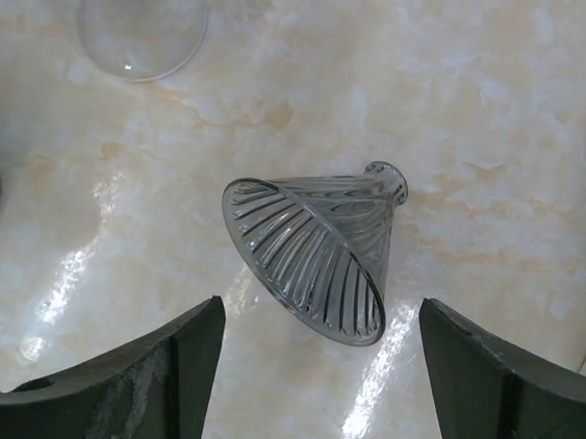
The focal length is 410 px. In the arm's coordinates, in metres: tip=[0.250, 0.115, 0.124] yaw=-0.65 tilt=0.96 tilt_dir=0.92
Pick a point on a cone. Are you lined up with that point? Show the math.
Cone: pixel (312, 234)
Where the gripper would land if it went straight down: (322, 300)
Offset right in the image ≈ -0.007 m
Offset up in the image ≈ 0.040 m
Image right, in the arm's axes = (cos(yaw), sin(yaw)) = (cos(-0.65), sin(-0.65)) = (0.796, -0.605)
Image up, in the arm's axes = (-sin(yaw), cos(yaw)) = (0.605, 0.796)
Move = offset right × image right + offset up × image up = -0.007 × (0.796, -0.605) + 0.040 × (0.605, 0.796) = (0.019, 0.036) m
Goal = tip + move = (0.250, 0.115) + (0.019, 0.036) = (0.269, 0.151) m
Length of the move = √(0.019² + 0.036²) = 0.041 m
Lined up (within 0.02 m)? 0.041 ≥ 0.02, so no
